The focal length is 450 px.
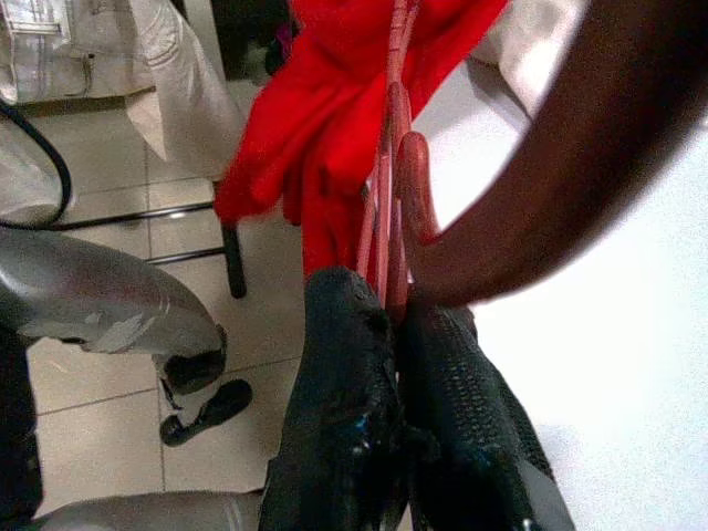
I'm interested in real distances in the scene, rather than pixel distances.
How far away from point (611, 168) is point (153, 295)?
47.7 cm

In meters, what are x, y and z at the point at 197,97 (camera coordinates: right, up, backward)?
(-0.214, 0.224, -0.620)

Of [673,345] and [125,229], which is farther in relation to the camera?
[125,229]

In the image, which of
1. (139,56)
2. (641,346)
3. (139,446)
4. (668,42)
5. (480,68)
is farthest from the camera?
(139,446)

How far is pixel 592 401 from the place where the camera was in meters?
0.229

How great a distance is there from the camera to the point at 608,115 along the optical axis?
61 millimetres

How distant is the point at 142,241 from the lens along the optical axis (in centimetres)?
106.8

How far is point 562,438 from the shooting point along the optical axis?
217 millimetres

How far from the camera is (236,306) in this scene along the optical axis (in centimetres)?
97.6

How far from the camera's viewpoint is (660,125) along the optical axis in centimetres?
6.2

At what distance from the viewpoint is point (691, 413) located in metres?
0.232

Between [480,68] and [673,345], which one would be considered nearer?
[673,345]

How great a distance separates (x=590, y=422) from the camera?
0.223 metres

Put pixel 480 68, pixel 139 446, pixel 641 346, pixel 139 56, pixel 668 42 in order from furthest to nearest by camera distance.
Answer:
1. pixel 139 446
2. pixel 139 56
3. pixel 480 68
4. pixel 641 346
5. pixel 668 42

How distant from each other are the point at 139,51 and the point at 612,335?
1.942 feet

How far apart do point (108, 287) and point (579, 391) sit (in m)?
0.391

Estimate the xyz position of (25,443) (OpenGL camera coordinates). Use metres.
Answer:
(-0.232, -0.130, -0.318)

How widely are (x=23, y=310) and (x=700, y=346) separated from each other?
46.2cm

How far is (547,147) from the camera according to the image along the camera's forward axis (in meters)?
0.063

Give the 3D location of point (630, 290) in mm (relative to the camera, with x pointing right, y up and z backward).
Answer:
(167, -18, -267)

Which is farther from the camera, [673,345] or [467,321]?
[673,345]

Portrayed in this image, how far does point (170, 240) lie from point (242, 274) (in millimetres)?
221

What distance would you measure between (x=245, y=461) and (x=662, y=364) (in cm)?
75.5
